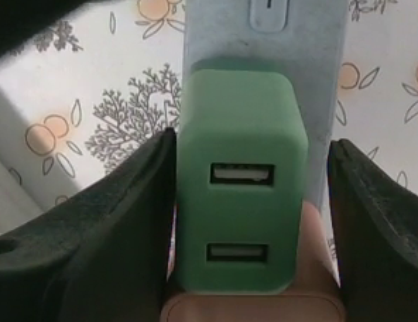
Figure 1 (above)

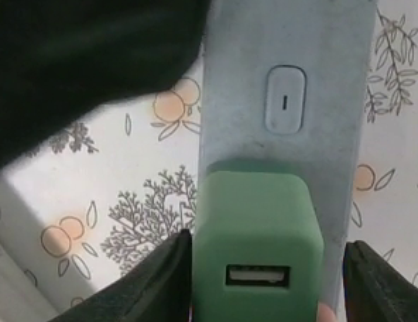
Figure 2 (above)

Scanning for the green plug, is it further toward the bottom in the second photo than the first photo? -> yes
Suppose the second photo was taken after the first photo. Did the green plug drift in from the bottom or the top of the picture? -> the top
